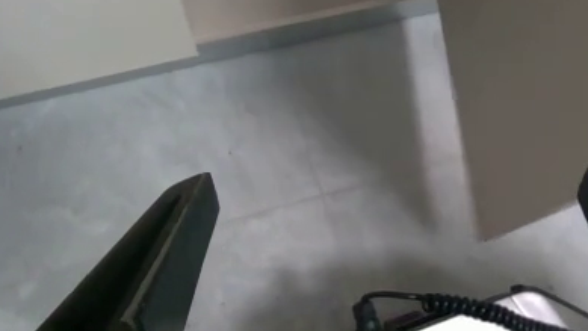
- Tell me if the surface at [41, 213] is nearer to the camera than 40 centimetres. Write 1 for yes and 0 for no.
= 0
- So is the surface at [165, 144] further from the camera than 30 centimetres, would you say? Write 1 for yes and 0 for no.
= 1
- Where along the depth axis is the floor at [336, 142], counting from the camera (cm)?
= 77.3
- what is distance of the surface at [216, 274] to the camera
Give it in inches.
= 28.3
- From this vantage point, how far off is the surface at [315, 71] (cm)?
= 79.2
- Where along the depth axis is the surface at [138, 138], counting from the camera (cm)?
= 75.1
